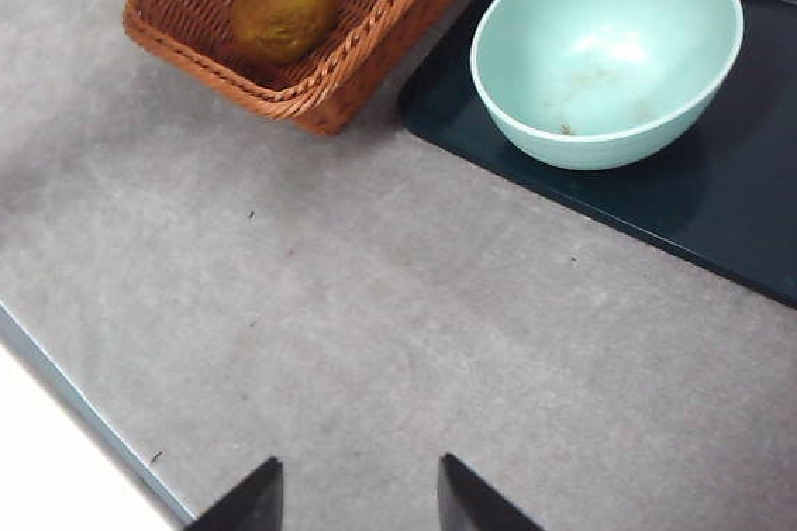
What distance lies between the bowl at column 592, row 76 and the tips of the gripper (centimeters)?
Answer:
31.4 centimeters
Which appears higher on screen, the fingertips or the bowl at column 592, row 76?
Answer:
the bowl at column 592, row 76
